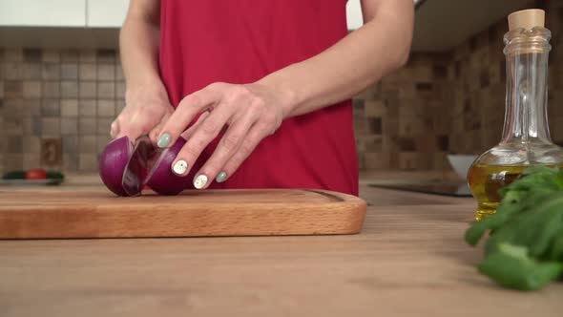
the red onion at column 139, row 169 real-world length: 9.0 centimeters
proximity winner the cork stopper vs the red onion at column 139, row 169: The cork stopper
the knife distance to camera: 86.4 centimeters
